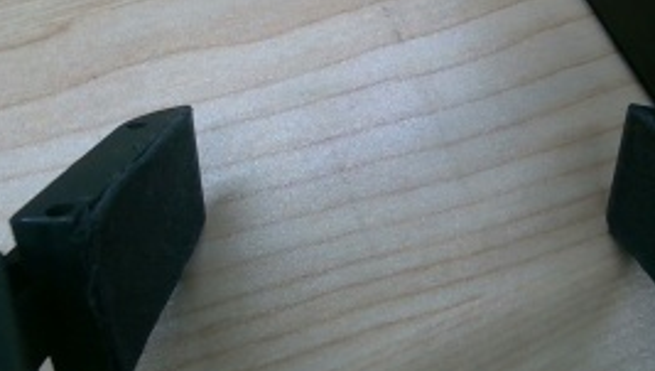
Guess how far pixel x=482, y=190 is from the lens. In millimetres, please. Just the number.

101

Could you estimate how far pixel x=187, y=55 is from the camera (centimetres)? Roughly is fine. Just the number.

12

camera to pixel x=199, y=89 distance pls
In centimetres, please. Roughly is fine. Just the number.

11

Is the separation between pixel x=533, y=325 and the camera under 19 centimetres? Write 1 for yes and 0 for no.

1

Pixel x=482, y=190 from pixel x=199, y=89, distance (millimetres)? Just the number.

62

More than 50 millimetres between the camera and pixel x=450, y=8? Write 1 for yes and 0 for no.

1

